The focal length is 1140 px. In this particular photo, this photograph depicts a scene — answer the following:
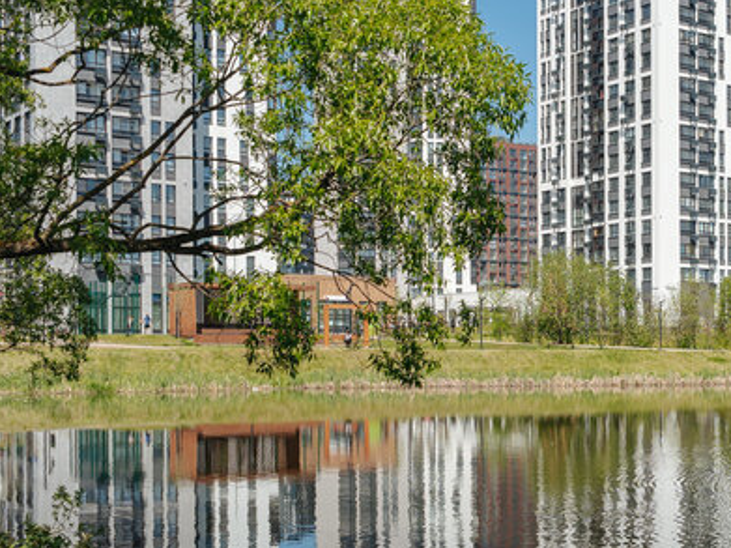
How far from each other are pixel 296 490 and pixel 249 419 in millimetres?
29415

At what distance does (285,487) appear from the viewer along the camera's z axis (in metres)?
40.0

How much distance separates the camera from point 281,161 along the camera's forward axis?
2130cm

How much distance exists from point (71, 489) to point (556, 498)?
16.1 metres

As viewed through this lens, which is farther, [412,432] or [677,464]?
[412,432]

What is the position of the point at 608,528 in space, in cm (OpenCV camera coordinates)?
(673, 712, 3100)

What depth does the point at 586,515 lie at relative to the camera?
109 ft

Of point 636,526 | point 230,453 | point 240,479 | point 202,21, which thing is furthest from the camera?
point 230,453

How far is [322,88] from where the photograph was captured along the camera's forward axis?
21260mm

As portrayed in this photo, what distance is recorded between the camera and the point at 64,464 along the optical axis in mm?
47142

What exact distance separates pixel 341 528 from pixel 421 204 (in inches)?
569

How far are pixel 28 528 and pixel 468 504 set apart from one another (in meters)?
14.5

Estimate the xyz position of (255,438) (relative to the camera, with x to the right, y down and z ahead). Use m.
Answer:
(-5.13, 8.02, 57.06)

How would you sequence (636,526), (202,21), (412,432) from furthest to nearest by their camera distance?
(412,432) > (636,526) > (202,21)

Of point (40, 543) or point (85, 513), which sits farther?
point (85, 513)

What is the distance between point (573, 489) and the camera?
3869 cm

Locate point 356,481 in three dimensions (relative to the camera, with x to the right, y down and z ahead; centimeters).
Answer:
(-26, 743, 4131)

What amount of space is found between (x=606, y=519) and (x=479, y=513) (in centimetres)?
394

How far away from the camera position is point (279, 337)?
22749mm

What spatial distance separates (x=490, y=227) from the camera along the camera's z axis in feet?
73.8

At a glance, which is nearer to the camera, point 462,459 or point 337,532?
point 337,532

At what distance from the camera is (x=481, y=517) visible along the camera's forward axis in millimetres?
33519

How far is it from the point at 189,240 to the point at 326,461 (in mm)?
28014
